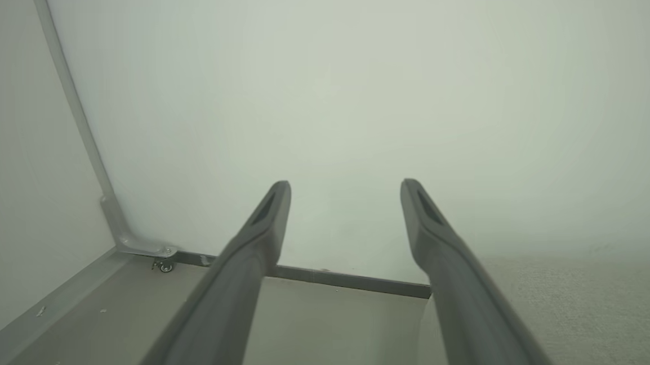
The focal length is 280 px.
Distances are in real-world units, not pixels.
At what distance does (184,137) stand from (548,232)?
0.970 metres

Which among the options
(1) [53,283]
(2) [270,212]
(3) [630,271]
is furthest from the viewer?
(1) [53,283]

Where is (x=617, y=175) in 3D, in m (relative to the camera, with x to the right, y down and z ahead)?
(0.620, -0.017, 0.557)

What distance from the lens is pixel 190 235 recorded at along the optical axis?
0.942m

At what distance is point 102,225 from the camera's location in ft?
3.034

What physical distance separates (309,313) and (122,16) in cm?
90.2

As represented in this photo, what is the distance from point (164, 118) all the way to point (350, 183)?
0.536 meters

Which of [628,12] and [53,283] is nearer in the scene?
[628,12]

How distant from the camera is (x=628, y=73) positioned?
485 mm

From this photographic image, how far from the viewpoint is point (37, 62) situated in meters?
0.742

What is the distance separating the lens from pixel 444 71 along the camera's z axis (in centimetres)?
56.1

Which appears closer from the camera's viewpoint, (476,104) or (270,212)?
(270,212)

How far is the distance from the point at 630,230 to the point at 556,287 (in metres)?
0.460

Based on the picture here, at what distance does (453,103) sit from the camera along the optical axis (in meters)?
0.581

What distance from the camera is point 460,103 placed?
0.577 meters

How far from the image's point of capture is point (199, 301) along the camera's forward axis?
0.221 ft

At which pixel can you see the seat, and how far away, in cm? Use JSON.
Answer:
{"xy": [590, 304], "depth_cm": 32.1}

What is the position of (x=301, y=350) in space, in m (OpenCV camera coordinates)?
(-0.060, 0.426, 0.679)
